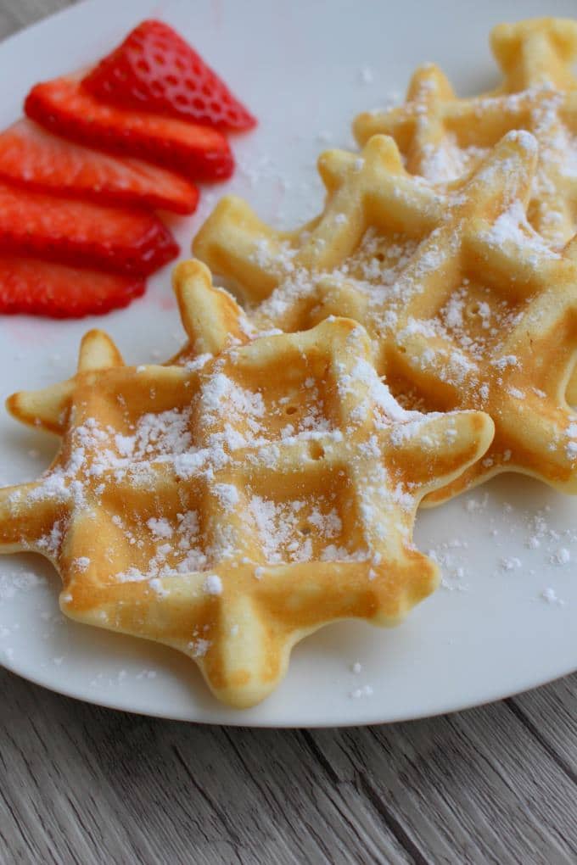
Q1. length the red strawberry slice at (130, 131) please
Roughly is fine.
A1. 36 mm.

Q2. At what distance from the camera does the red strawberry slice at (130, 131) appear? Roughly is fine.
A2. 249 mm.

